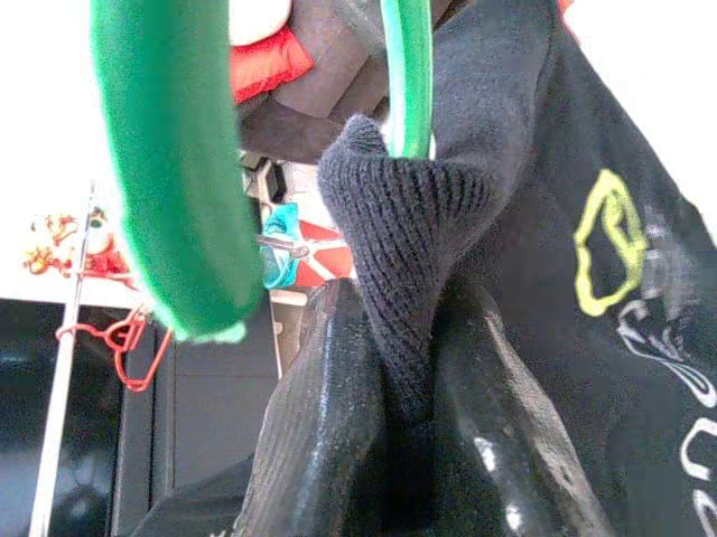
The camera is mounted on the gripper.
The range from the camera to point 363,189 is 6.0 cm.
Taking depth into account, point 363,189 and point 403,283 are 1.4 cm apart.
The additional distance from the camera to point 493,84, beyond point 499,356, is 6.3 cm.
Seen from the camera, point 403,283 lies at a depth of 6.1 cm.
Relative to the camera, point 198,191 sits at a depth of 6.4 cm.
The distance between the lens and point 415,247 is 6.0 cm.
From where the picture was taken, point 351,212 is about 6.2 cm away.
